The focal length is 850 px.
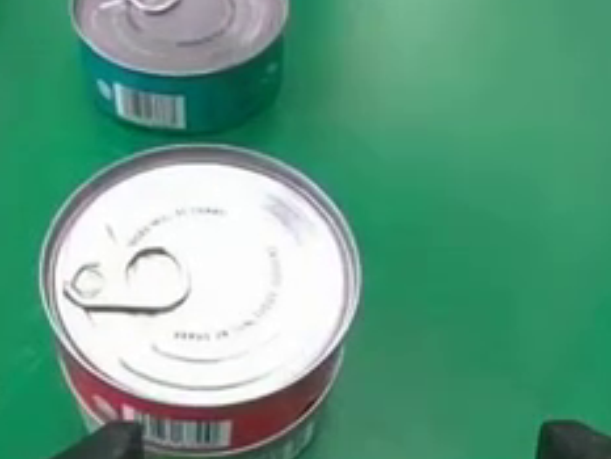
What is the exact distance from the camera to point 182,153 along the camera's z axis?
0.252 meters

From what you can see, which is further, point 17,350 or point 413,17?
point 413,17

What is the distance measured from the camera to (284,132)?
1.138 feet

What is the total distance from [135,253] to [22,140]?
131 mm

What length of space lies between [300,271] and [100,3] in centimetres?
16.6

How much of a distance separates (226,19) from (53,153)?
0.085 meters

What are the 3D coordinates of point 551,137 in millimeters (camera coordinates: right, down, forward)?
(100, -37, 354)

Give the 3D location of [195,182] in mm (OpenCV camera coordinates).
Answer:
(-32, -13, 247)

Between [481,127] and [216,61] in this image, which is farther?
[481,127]

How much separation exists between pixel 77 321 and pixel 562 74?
9.88 inches

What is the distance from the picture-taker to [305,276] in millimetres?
231

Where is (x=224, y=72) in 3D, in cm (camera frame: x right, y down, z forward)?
(-3.1, -5.8, 32.3)

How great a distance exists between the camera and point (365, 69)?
1.219 feet

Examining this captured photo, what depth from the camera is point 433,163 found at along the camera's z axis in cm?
34.1

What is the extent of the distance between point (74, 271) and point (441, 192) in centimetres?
16.0

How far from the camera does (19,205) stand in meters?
0.315

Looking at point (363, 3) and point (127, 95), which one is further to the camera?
point (363, 3)

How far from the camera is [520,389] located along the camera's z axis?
0.282 m

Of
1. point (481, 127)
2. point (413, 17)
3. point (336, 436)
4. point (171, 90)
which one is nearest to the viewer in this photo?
point (336, 436)

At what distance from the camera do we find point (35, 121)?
341 mm

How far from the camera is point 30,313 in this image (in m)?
0.287

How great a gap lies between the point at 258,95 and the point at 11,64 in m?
0.108

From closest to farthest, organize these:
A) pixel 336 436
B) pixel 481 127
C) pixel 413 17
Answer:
pixel 336 436, pixel 481 127, pixel 413 17
